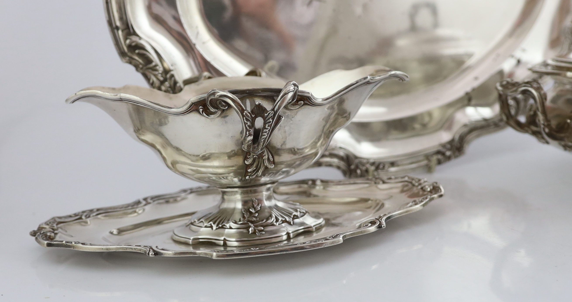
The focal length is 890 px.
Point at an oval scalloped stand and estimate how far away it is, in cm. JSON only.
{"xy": [179, 205], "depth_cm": 58.9}
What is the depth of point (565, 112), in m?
0.583
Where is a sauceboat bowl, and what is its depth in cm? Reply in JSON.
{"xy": [241, 142], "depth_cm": 47.6}
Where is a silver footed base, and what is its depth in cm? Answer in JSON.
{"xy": [247, 220], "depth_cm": 50.0}
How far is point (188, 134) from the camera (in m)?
0.477
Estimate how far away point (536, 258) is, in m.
0.464
